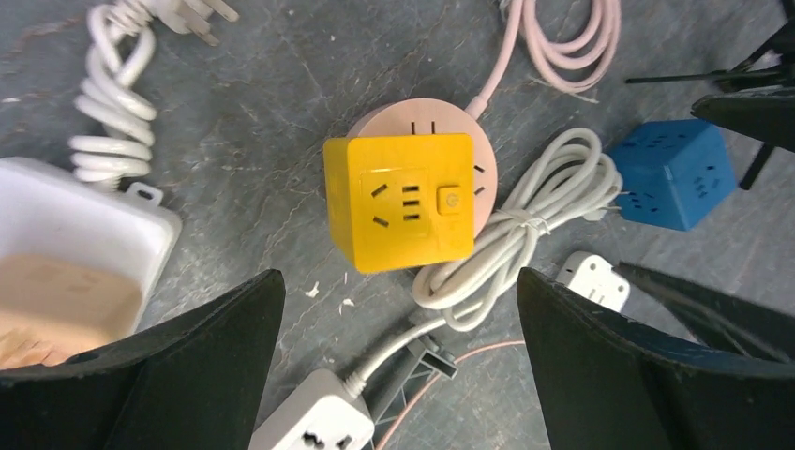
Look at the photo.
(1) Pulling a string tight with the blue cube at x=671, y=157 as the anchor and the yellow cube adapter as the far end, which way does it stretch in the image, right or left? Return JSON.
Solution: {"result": "left"}
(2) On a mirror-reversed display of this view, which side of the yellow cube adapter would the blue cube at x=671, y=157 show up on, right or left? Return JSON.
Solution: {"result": "left"}
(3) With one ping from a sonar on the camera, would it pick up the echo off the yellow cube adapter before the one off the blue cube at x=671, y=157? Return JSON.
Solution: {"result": "yes"}
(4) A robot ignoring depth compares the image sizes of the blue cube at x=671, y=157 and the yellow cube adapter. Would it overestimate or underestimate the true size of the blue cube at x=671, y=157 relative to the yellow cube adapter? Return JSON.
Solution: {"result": "underestimate"}
